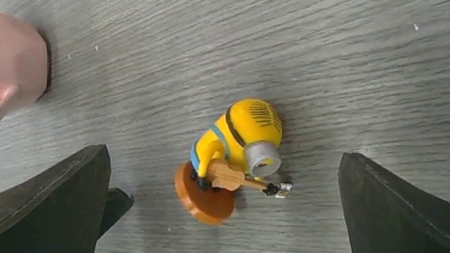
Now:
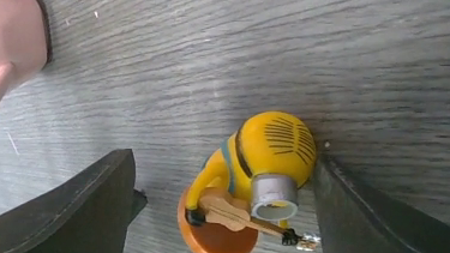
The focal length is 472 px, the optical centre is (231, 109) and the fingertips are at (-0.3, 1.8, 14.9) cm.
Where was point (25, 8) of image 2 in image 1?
[35, 42]
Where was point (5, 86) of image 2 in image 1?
[9, 106]
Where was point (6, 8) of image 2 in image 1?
[20, 41]
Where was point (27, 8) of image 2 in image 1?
[36, 42]
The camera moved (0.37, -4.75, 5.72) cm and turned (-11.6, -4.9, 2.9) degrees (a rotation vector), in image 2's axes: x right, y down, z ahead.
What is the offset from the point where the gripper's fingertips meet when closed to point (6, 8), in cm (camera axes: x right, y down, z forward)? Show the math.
Same point in image 1: (20, 41)
Lens distortion: small
Corrected for the turn = (20, 41) rotated by (11.6, 4.9, -2.9) degrees = (52, -46)
Disparity in y = -46 - 8 = -54 px
Pixels from centre = -46 - 109 = -155 px
Depth = (focal length * move down - pixels from centre * move ahead) / disparity = (472 * (-4.75) - (-155) * 5.72) / (-54) = (-2242 - (-886.6)) / (-54) = -1355.4 / (-54) = 25.1 cm
Right of the camera = (x - centre x) * depth / focal length = (6 - 231) * 25.1 / 472 = -12.0 cm
Down from the camera = (y - centre y) * depth / focal length = (8 - 109) * 25.1 / 472 = -5.4 cm
Offset = (right, down, depth) - fingertips = (-12.0, -5.4, 25.1) - (-0.3, 1.8, 14.9) = (-11.7, -7.2, 10.2) cm
Between the fingers? no
